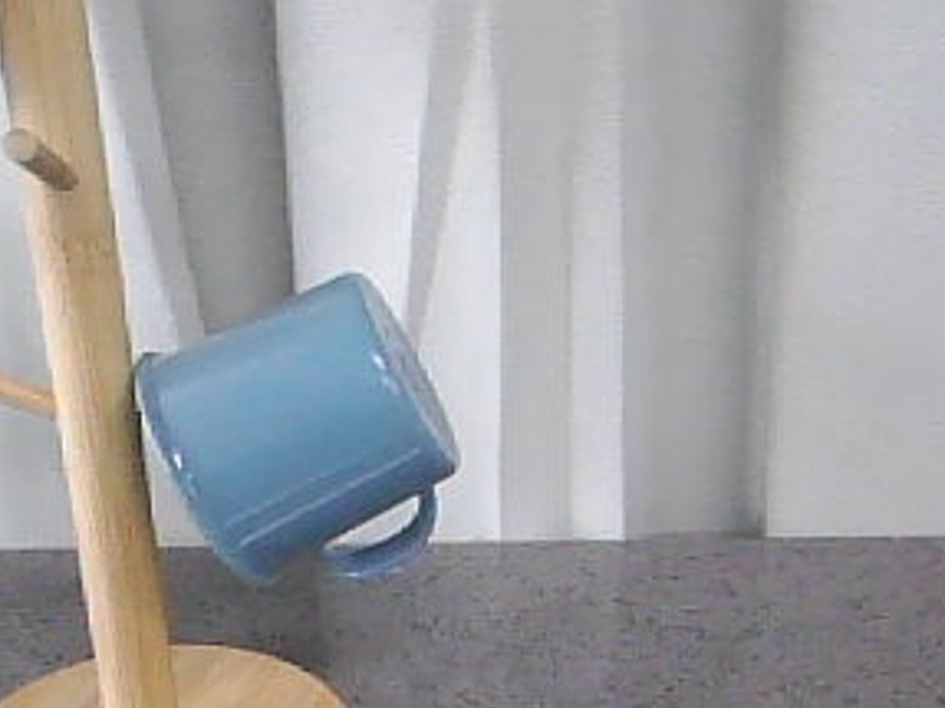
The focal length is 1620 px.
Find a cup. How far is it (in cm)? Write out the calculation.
Position in the image: (301, 423)
Opposite edges: (185, 498), (434, 395)
Apparent span = √((434 - 185)² + (498 - 395)²) = 269 px
Actual span ≈ 7.5 cm
Depth = focal length · actual span / apparent span = 1620 · 7.5 / 269 = 45.2 cm
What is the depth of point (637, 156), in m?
0.59
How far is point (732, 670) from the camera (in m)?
0.59
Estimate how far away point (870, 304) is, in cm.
62.2
